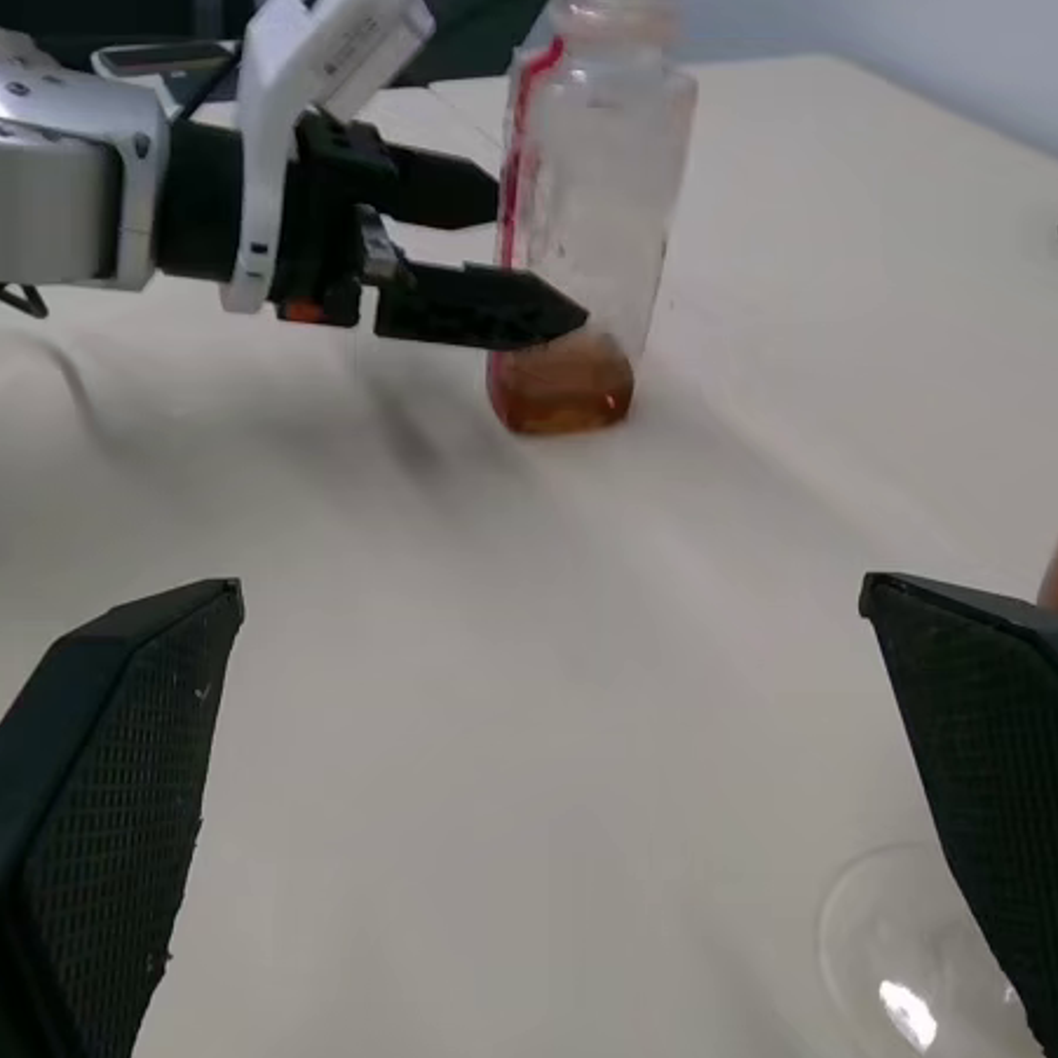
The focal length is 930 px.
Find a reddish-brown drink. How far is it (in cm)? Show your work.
Location: (559, 385)
Endpoints: (491, 404), (632, 370)
Span in pixels = √((632 - 491)² + (404 - 370)²) = 145 px
Physical span ≈ 5.8 cm
Distance = focal length × physical span / span in pixels = 930 × 5.8 / 145 = 37.2 cm
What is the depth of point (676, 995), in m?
0.212
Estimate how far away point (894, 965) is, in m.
0.221
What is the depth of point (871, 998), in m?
0.215
